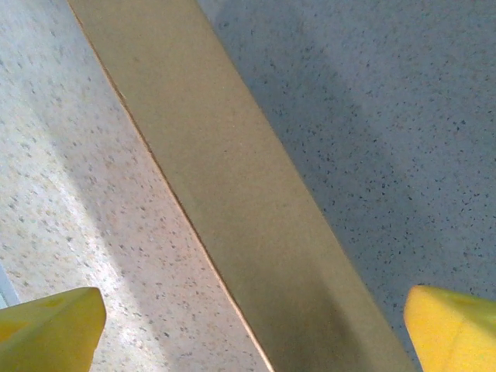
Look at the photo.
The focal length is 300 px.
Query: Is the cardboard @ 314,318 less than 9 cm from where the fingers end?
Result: Yes
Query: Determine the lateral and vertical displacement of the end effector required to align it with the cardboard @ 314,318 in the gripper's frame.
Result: Right by 2.4 cm, then down by 2.5 cm
